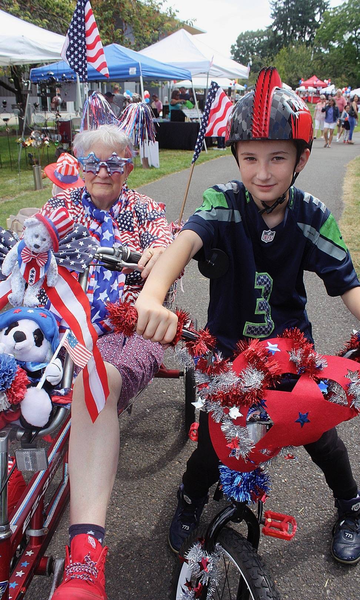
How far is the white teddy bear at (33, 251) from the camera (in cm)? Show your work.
Edge pixels: (60, 207), (28, 307)
True size ≈ 34.9 cm
Size in pixels = √((60 - 28)² + (307 - 207)²) = 105 px
Focal length ≈ 470 px
Distance = focal length × true size / size in pixels = 470 × 34.9 / 105 = 156.2 cm
